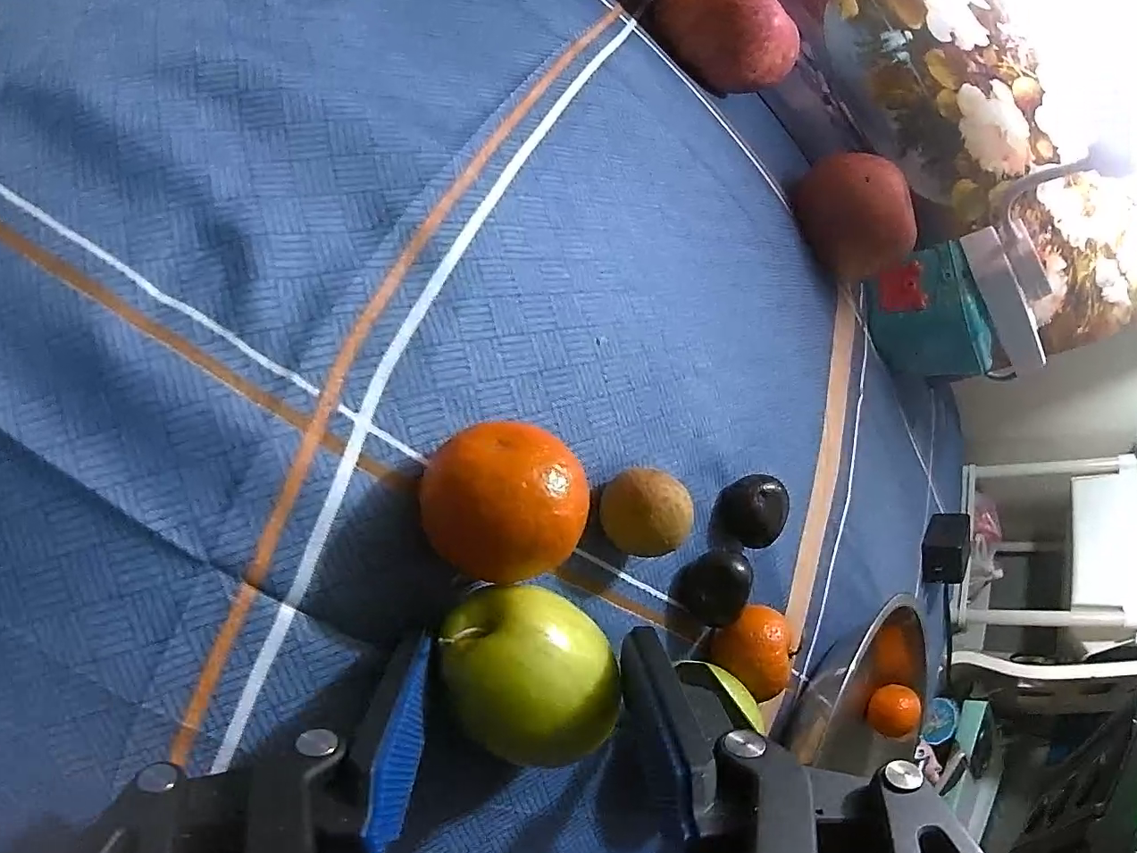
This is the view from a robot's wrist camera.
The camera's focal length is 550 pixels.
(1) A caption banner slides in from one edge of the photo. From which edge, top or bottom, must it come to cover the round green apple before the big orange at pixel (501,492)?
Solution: bottom
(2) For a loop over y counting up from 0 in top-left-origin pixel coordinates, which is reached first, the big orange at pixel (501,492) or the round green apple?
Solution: the big orange
